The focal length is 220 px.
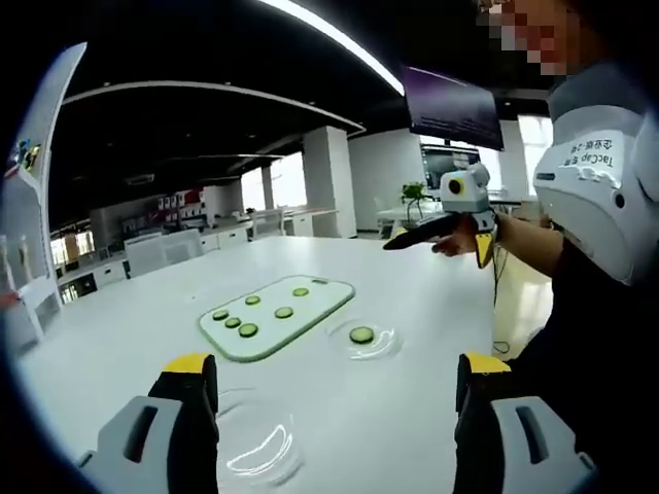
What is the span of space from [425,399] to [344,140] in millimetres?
5194

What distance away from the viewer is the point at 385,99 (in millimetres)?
3304

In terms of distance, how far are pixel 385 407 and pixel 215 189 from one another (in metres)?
6.64

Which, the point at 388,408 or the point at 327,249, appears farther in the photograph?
the point at 327,249

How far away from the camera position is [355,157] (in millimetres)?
5238

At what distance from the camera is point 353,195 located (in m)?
5.48

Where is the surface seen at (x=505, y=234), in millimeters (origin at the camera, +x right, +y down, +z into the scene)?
(304, -31, 306)

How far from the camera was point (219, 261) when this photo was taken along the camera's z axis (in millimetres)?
828

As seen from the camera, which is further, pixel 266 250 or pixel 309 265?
pixel 266 250

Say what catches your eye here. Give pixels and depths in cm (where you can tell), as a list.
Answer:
- dish lid (257, 448)
- clear petri dish (361, 341)
- pale green cutting board (280, 315): 35.0 cm

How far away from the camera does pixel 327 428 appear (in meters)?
0.15

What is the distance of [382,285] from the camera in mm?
455

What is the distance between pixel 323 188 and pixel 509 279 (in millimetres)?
3880

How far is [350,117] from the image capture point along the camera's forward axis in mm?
4090

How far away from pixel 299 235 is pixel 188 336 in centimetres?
305.5

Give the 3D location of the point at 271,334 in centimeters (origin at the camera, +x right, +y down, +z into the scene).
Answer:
(-9.7, 12.5, 29.8)

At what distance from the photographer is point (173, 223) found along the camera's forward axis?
15.109 feet

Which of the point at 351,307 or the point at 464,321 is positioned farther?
the point at 351,307
